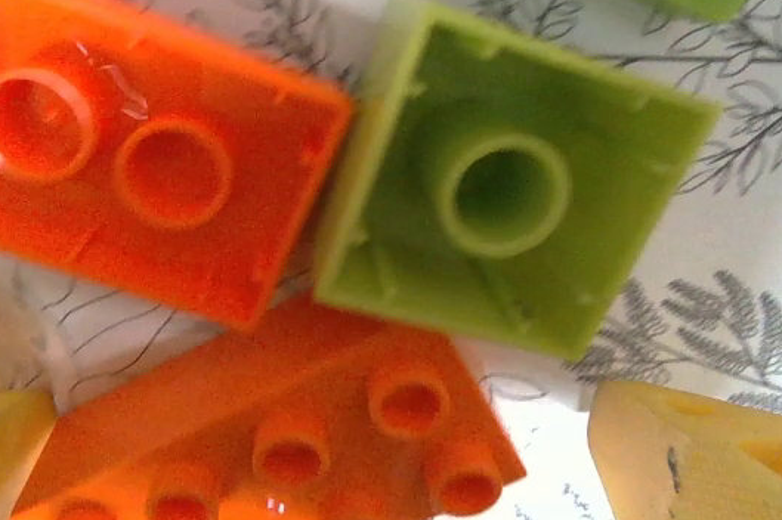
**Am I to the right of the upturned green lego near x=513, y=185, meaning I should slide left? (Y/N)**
N.

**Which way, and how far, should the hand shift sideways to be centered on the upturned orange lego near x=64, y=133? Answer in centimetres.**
3.1 centimetres left or so.

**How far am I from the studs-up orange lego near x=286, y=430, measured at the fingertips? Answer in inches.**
About 1.0 inches straight-line.

